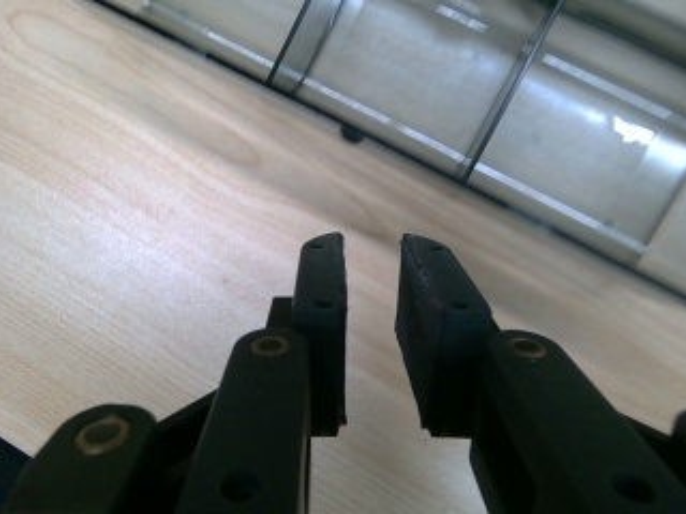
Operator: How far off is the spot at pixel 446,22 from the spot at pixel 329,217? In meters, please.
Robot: 0.071 m
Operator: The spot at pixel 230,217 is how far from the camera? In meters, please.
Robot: 0.156 m
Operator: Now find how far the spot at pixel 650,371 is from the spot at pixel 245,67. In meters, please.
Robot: 0.161 m
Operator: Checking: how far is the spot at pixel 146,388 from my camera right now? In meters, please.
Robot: 0.163 m
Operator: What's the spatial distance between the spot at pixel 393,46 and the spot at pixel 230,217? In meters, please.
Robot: 0.076 m
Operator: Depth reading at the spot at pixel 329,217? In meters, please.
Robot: 0.153 m
